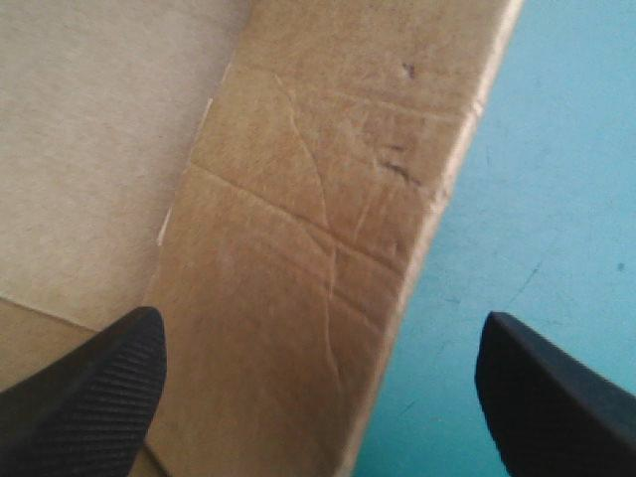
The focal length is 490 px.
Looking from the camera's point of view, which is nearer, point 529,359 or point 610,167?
point 529,359

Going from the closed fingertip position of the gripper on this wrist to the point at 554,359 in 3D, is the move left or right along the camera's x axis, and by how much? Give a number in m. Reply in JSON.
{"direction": "right", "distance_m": 0.044}

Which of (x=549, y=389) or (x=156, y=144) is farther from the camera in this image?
(x=156, y=144)

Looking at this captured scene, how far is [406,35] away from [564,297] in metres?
0.15

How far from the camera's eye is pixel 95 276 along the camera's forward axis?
8.50 inches

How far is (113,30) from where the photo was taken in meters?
0.21

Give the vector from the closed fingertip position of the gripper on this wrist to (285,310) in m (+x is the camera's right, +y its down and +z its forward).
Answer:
(-0.010, -0.006, 0.013)

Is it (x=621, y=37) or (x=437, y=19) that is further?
(x=621, y=37)

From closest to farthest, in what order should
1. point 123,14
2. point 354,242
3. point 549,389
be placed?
point 549,389, point 354,242, point 123,14

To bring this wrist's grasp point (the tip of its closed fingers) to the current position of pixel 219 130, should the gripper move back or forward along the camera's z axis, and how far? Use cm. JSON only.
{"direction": "forward", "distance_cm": 5.4}

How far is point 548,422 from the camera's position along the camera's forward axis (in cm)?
9.0

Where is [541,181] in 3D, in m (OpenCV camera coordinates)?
(0.098, -0.015, 0.217)

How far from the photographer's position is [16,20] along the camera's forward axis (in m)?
0.21

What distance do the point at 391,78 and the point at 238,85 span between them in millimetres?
67

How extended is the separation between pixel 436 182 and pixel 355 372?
0.158 feet

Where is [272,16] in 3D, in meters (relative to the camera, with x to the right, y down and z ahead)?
(-0.015, -0.067, 0.167)

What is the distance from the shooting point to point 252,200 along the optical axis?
155 millimetres

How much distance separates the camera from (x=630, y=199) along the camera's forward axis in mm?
217

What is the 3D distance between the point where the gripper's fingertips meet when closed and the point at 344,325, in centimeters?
0.8

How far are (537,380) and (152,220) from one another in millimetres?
166

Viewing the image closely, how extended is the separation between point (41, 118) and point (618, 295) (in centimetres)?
26.3

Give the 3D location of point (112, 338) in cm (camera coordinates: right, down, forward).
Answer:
(-4.1, 2.5, 10.0)

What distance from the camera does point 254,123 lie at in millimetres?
163

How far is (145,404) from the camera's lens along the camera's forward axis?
0.11m

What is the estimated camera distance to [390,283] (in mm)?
114

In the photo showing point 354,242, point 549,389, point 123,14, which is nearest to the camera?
point 549,389

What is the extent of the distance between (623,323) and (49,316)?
0.26 metres
